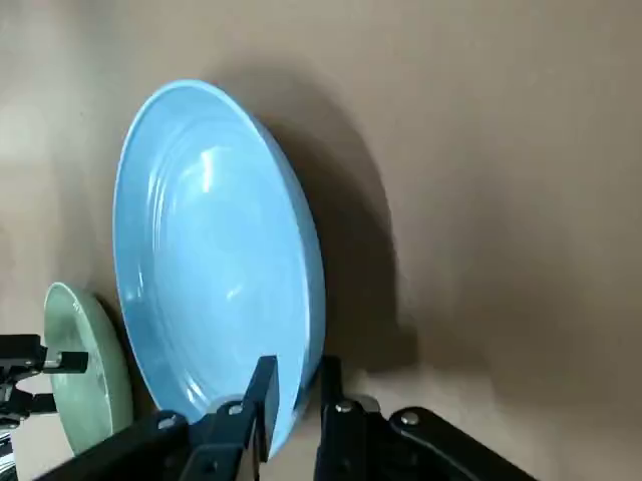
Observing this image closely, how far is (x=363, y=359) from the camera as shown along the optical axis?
6.41 inches

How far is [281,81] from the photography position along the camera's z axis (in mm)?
177

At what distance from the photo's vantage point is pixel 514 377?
0.12 m

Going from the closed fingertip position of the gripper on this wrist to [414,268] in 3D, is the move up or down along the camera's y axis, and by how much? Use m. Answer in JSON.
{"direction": "up", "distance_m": 0.045}

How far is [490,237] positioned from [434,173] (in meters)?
0.03

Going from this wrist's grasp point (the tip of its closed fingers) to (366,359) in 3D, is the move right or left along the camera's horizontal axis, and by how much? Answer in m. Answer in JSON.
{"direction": "right", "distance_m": 0.027}

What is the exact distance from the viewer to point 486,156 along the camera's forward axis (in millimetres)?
121

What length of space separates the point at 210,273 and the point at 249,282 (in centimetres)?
3.7

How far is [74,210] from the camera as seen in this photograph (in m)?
0.40

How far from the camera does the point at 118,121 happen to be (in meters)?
0.30

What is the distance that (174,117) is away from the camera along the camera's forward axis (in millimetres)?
205

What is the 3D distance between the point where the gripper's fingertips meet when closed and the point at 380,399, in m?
0.03

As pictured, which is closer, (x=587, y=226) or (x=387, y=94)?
(x=587, y=226)

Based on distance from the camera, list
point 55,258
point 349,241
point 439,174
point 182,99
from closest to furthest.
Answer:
point 439,174 < point 349,241 < point 182,99 < point 55,258

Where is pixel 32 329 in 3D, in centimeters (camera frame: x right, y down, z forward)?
(-45.2, 13.6, 60.1)

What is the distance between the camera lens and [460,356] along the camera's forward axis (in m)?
0.13

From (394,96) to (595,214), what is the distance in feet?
0.24

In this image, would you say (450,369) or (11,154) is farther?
(11,154)

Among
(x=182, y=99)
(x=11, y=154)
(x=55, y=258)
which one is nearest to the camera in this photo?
(x=182, y=99)

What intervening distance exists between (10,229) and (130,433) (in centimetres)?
71.3

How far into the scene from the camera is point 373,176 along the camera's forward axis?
149 mm

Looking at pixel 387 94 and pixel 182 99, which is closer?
pixel 387 94

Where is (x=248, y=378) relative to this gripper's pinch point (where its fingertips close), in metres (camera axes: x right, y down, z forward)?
(-0.031, 0.019, 0.053)

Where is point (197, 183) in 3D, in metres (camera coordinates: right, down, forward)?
(-0.072, -0.033, 0.222)

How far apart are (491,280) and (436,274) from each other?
0.061 feet

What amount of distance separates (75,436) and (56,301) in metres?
0.14

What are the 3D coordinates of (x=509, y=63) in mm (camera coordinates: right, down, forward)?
(55, -53, 113)
